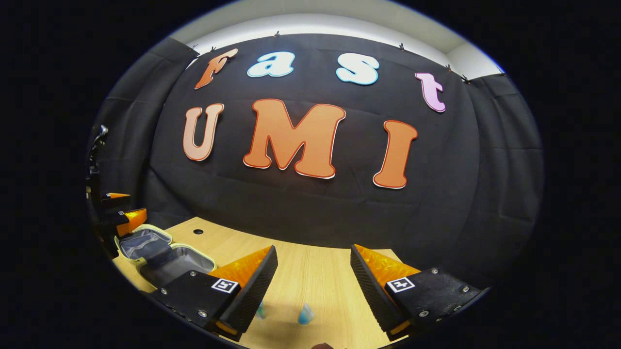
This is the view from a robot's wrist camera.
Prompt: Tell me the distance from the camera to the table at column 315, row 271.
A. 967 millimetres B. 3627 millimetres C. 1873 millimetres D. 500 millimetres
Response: D

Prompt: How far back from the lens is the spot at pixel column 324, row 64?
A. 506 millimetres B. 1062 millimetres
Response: A

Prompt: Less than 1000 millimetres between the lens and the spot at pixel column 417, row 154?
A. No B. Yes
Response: B

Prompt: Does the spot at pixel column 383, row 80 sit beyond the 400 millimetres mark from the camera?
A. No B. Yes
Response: B

